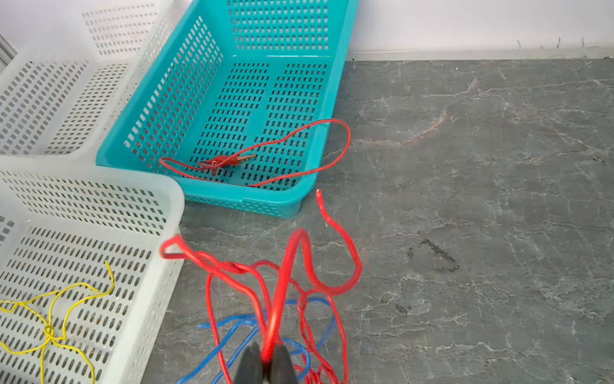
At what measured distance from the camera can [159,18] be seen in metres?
0.494

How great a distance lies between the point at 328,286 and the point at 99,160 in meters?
0.291

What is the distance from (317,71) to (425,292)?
1.117 feet

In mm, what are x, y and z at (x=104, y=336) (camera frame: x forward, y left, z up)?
(356, 228, -152)

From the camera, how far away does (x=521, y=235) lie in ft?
1.244

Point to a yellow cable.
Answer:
(49, 330)

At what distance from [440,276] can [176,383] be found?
285 millimetres

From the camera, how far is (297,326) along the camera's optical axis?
0.351 m

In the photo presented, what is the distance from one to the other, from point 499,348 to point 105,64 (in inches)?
29.67

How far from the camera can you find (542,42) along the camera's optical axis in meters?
0.527

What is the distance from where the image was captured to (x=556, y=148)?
426 millimetres

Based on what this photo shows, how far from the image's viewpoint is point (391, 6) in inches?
20.15

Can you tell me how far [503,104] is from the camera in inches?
18.36

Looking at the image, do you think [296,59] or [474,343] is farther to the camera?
[296,59]

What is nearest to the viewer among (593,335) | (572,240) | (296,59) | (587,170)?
(593,335)

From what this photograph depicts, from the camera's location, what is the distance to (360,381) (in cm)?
32.5

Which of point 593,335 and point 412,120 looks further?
point 412,120

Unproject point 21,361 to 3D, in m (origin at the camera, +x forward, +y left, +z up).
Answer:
(0.352, 0.328, -0.182)
